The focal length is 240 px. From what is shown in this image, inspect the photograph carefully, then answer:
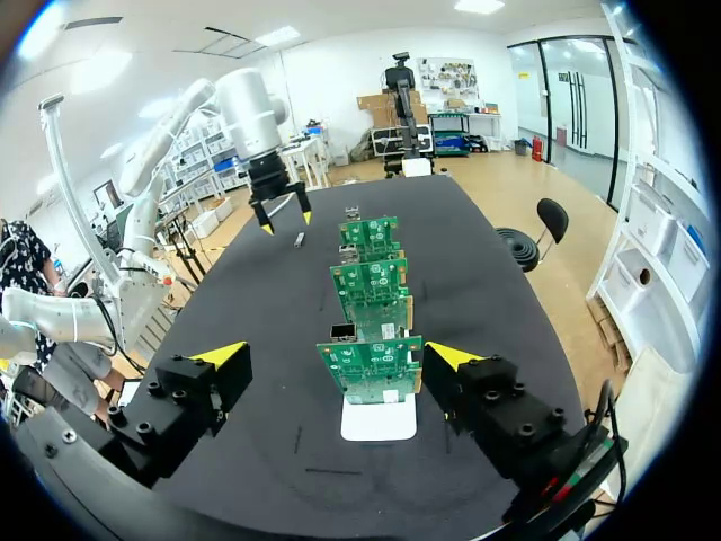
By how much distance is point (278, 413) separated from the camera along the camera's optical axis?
23.8 cm

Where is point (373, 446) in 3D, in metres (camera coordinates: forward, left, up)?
(0.190, -0.029, -0.190)

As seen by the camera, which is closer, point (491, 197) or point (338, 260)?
point (338, 260)

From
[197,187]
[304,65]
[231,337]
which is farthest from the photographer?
[197,187]

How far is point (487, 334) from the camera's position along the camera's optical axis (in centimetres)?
26.4

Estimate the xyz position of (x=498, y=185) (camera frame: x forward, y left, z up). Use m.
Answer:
(2.212, -1.755, 0.887)

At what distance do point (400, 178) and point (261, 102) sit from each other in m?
0.524

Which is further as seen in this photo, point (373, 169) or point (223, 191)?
point (223, 191)

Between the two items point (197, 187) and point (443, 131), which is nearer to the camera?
point (443, 131)

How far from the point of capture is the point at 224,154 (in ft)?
12.953

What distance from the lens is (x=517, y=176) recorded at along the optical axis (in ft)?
7.660

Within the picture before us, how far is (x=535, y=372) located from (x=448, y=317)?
0.493ft

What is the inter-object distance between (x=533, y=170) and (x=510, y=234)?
2.657 meters

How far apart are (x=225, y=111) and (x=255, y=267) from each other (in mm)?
342

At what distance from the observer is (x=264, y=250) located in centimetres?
55.6

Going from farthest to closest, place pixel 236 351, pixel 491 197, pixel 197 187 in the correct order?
pixel 197 187
pixel 491 197
pixel 236 351

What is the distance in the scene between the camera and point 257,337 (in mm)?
343

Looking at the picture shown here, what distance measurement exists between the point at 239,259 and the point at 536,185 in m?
3.149

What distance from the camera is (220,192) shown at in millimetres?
4192

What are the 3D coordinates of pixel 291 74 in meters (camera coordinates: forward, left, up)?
(2.841, 0.858, 2.990)

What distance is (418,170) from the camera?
7.511ft

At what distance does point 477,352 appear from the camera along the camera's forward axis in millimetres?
249

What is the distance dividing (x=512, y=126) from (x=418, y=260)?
470.7 centimetres
